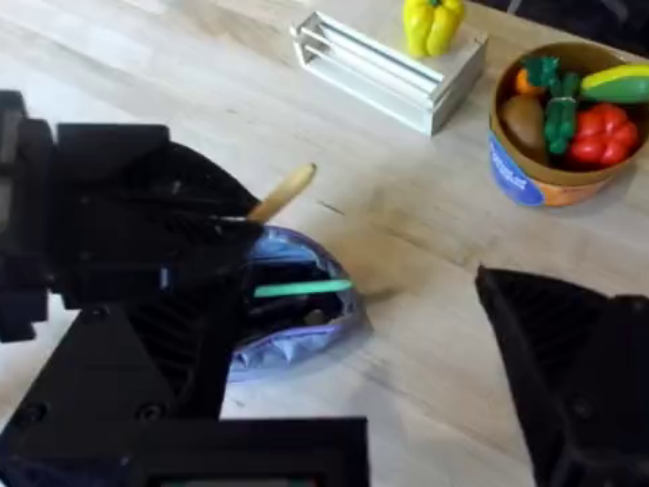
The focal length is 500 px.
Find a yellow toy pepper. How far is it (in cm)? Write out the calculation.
Pixel: (429, 31)
Endpoints: (404, 29), (456, 29)
Apparent size = 456 - 404 = 52 px
Actual size ≈ 4.9 cm
Depth = focal length · actual size / apparent size = 500 · 4.9 / 52 = 47.1 cm
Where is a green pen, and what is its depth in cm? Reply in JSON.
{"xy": [338, 284], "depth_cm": 42.4}
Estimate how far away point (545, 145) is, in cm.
42.5
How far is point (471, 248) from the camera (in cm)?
49.4
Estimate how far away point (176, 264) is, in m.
0.220
